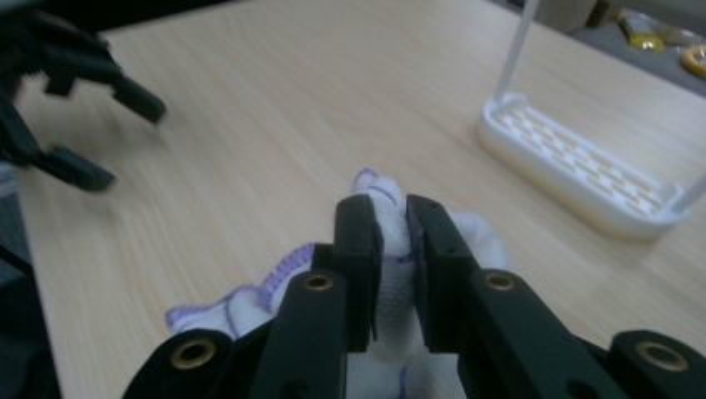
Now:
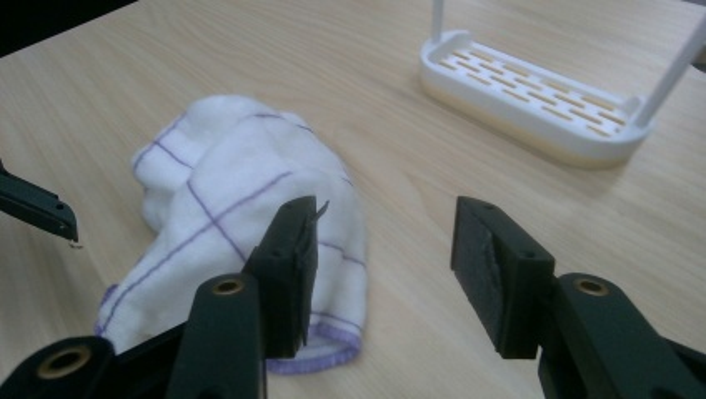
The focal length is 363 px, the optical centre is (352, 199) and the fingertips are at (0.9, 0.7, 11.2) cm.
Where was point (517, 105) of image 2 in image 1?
[565, 172]
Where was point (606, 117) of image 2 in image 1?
[643, 197]
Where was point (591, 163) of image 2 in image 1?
[627, 236]
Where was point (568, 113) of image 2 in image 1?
[610, 188]
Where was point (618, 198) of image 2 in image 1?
[648, 271]
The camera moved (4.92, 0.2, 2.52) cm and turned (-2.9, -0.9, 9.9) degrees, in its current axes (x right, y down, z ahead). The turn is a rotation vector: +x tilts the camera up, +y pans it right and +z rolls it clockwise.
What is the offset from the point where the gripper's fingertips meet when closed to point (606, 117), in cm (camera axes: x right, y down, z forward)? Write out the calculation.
Same point in image 1: (643, 197)
Lens distortion: small
With the camera's turn undone = (643, 197) rotated by (2.9, 0.9, -9.9) degrees = (648, 127)
Parallax in x = 648 - 606 = 42 px
Pixels from centre = 648 - 352 = 296 px
Depth = (focal length × move right - pixels from centre × move ahead) / parallax = (363 × 4.92 - 296 × 2.52) / 42 = (1785.96 - 745.92) / 42 = 1040.04 / 42 = 24.8 cm
Right of the camera ≈ 17.6 cm
Down from the camera ≈ -5.7 cm
From the fingertips = (right, down, depth) - fingertips = (17.6, -5.7, 24.8) - (0.9, 0.7, 11.2) = (16.7, -6.4, 13.6) cm
Between the fingers? no
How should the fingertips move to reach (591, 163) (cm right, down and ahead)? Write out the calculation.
Same point in image 1: (627, 236)
Lens distortion: small
With the camera's turn undone = (627, 236) rotated by (2.9, 0.9, -9.9) degrees = (637, 169)
Parallax in x = 637 - 591 = 46 px
Pixels from centre = 637 - 352 = 285 px
Depth = (focal length × move right - pixels from centre × move ahead) / parallax = (363 × 4.92 - 285 × 2.52) / 46 = (1785.96 - 718.2) / 46 = 1067.76 / 46 = 23.2 cm
Right of the camera ≈ 15.4 cm
Down from the camera ≈ -2.3 cm
From the fingertips = (right, down, depth) - fingertips = (15.4, -2.3, 23.2) - (0.9, 0.7, 11.2) = (14.5, -3.0, 12.0) cm
Between the fingers? no
